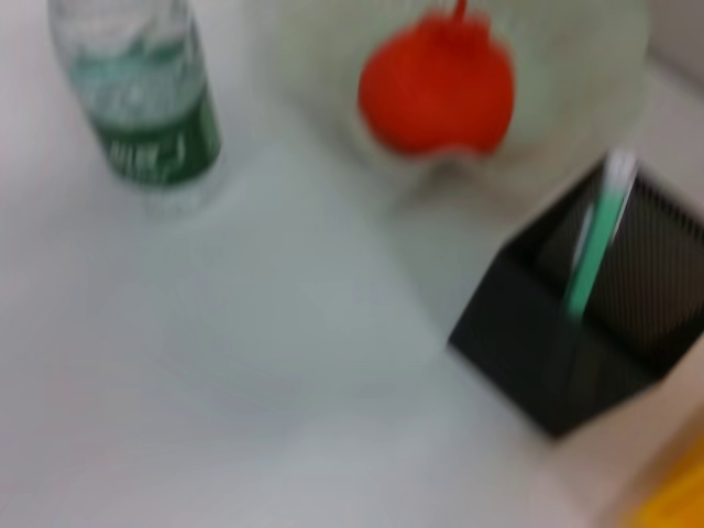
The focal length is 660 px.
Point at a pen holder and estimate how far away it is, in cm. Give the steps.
Position in the image: (565, 371)
Endpoints: (507, 394), (682, 207)
Size in the image = √((682 − 507)² + (394 − 207)²) = 256 px
Real size ≈ 11.5 cm
Distance from the camera = focal length × real size / size in the image = 660 × 11.5 / 256 = 29.6 cm
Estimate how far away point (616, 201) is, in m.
0.233
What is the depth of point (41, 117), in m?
0.388
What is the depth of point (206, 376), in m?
0.320
